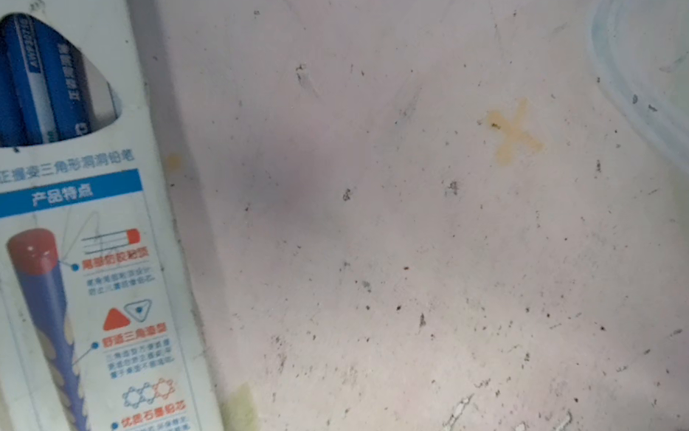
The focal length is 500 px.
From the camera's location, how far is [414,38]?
6.55 inches

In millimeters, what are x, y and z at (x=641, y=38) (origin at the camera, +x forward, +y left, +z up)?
(188, -116, 64)

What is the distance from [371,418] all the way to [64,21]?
0.448 feet

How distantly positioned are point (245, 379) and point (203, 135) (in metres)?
0.07

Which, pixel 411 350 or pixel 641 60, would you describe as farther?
pixel 641 60

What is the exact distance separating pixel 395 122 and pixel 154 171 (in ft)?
0.25

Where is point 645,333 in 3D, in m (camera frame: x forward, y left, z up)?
(0.189, -0.121, -0.045)

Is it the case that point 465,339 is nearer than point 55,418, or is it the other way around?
point 55,418

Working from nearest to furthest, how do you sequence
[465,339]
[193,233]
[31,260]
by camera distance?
[31,260] < [193,233] < [465,339]

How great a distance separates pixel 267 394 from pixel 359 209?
0.06 meters

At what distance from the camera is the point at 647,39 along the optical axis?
0.19m

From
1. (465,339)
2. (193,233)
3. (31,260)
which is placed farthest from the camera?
(465,339)

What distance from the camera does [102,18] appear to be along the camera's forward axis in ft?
0.42

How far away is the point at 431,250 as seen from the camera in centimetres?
16.8

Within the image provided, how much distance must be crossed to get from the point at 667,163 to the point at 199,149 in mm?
178

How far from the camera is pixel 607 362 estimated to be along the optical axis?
18.5 centimetres

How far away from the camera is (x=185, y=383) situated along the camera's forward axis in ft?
0.44

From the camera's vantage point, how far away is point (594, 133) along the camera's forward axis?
18.3 centimetres

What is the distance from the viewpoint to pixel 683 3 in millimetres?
193

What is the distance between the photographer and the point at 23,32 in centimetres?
12.7

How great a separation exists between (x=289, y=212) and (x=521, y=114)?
0.09 meters

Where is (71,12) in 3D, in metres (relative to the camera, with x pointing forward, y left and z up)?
(0.128, 0.066, 0.046)
